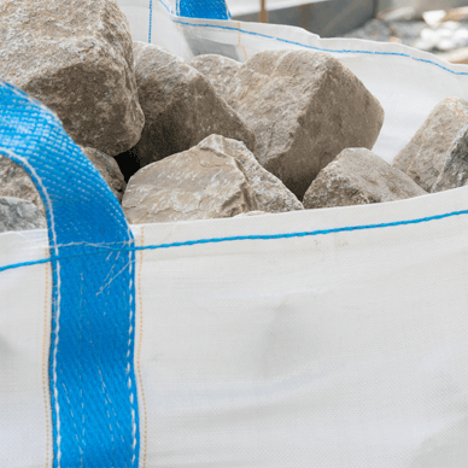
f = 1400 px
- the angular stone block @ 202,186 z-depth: 136.4 cm
